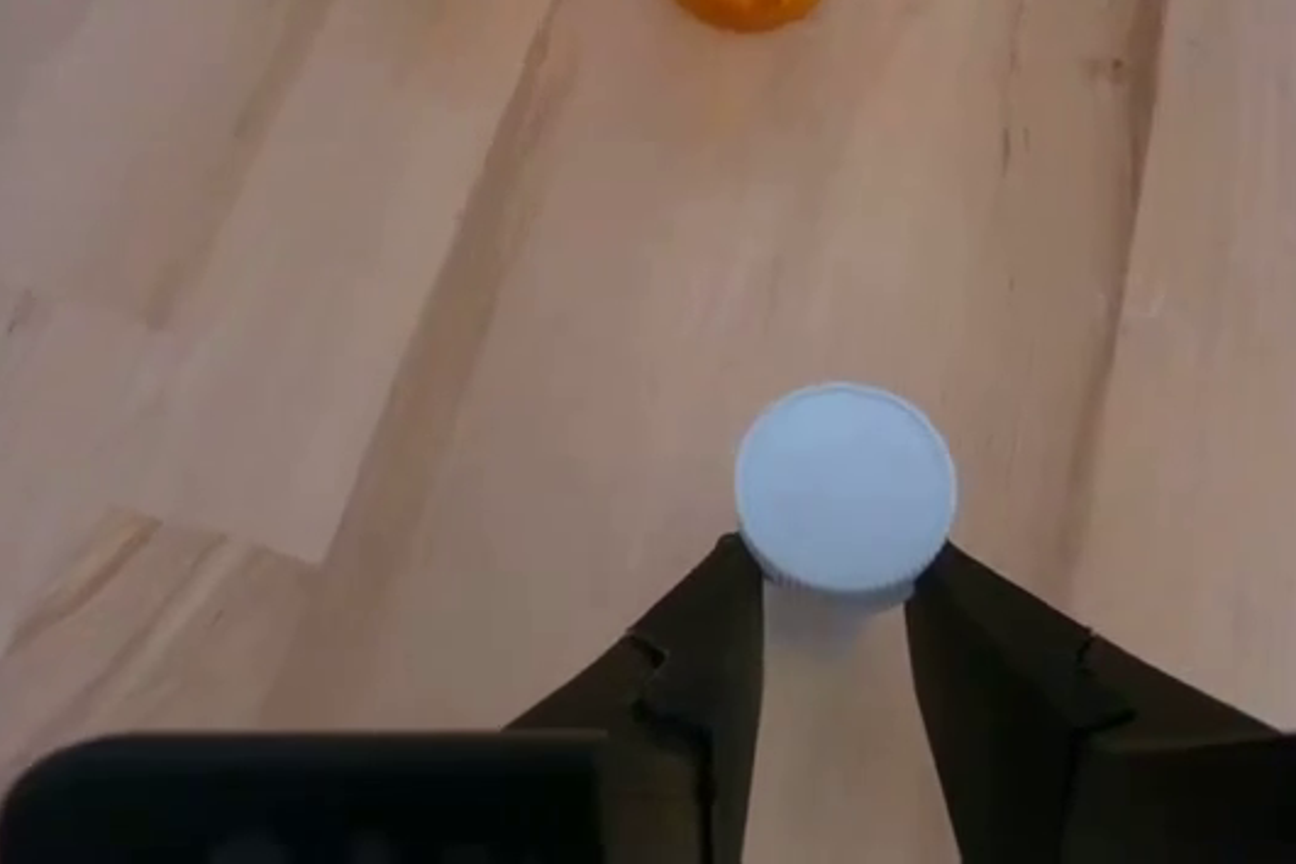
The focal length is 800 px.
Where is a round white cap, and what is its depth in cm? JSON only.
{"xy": [843, 484], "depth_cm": 9.1}
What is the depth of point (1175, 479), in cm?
16.1
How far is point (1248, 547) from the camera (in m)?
0.16
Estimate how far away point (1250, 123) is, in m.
0.18
